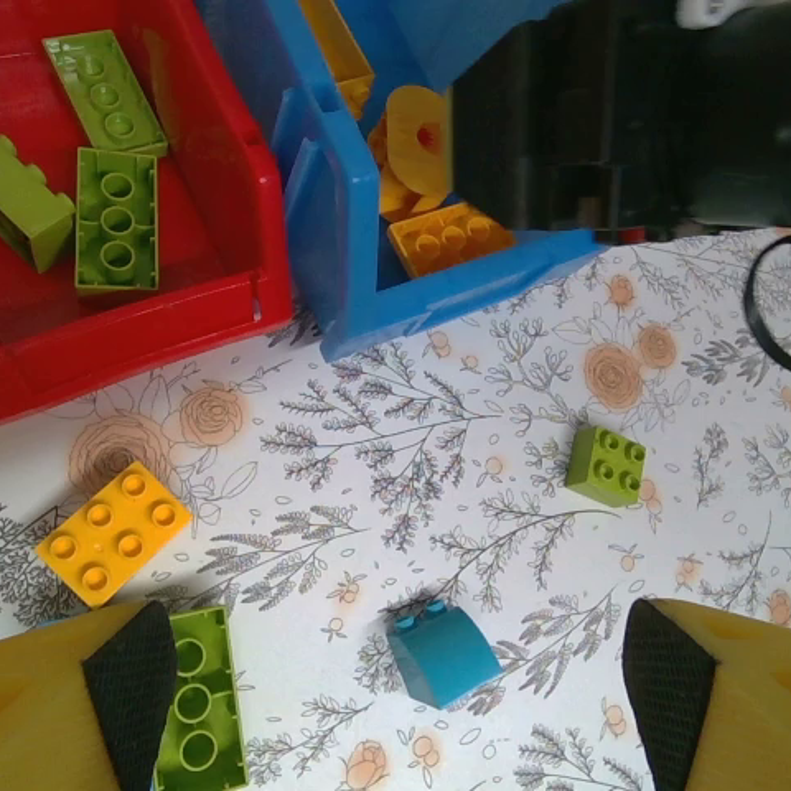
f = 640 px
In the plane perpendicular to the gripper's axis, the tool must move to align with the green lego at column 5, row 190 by 14.7 centimeters to the left and 3.7 centimeters up.
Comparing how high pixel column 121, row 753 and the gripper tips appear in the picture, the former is lower.
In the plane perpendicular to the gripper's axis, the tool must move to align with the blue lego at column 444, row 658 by 2.1 centimeters to the right and 13.6 centimeters down.
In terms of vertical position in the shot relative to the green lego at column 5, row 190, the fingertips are further down.
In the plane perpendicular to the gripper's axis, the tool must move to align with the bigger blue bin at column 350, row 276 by 1.5 centimeters to the left and 1.0 centimeters up.
